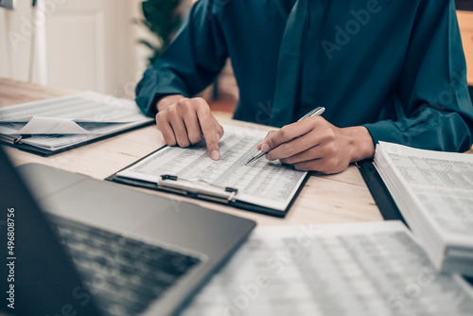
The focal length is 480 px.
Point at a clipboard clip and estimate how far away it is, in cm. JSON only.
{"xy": [197, 188], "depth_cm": 57.0}
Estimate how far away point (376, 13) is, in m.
0.912
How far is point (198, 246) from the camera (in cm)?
46.0
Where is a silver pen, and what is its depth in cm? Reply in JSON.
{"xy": [307, 114], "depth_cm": 71.0}
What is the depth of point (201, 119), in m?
0.716
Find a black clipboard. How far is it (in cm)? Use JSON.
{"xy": [203, 197], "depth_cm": 57.0}
